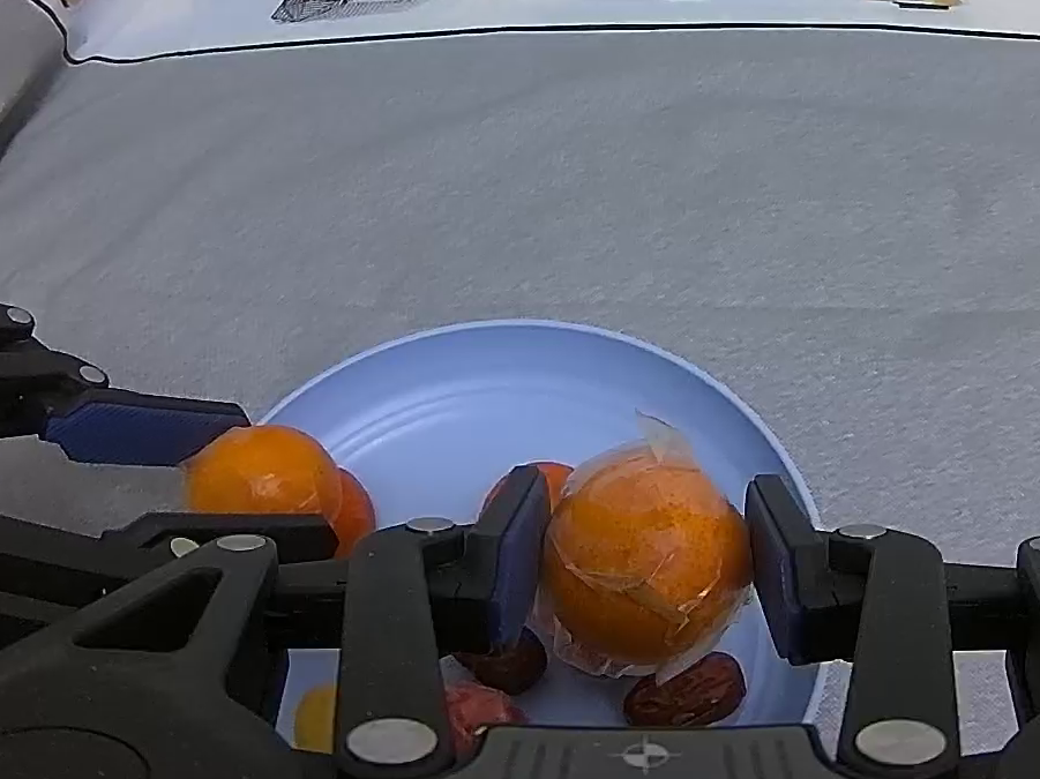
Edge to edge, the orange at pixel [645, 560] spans 3.1 centimetres.
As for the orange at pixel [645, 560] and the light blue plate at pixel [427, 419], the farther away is the light blue plate.
